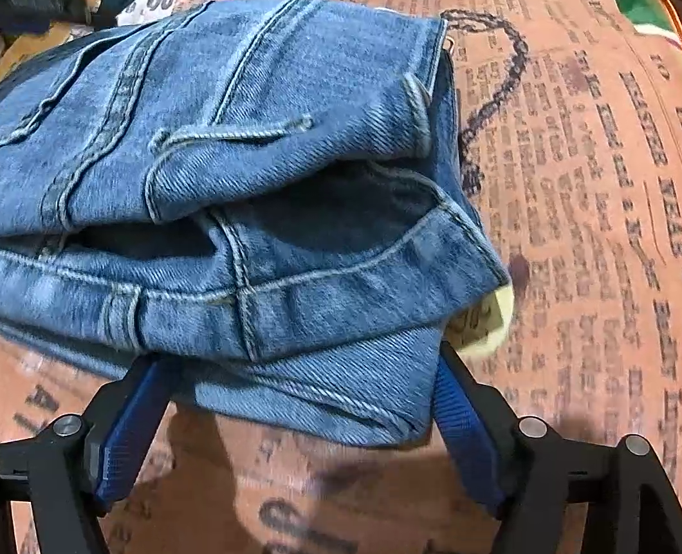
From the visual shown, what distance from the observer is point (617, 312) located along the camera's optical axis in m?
0.11

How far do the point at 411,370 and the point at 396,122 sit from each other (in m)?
0.06

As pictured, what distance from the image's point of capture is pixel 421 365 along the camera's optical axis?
4.15 inches

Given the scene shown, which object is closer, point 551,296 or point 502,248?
point 551,296

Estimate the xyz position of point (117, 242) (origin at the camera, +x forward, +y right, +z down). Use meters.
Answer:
(0.105, -0.066, -0.009)

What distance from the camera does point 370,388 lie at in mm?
103

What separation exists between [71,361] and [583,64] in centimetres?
28.5

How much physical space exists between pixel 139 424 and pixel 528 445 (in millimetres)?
88

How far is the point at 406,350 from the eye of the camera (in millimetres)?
106

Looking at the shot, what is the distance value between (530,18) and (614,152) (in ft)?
0.52

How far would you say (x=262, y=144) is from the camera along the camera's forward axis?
94 mm

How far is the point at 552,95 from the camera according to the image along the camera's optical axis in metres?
0.17

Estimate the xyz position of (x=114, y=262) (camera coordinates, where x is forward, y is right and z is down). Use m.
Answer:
(0.101, -0.065, -0.003)

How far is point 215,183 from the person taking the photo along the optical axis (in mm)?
90

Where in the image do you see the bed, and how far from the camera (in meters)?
(596, 220), 0.135 meters

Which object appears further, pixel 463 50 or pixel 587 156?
pixel 463 50

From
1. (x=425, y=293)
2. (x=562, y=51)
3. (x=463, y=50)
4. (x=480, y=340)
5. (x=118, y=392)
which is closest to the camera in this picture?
(x=118, y=392)

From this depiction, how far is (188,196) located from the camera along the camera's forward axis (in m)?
0.09
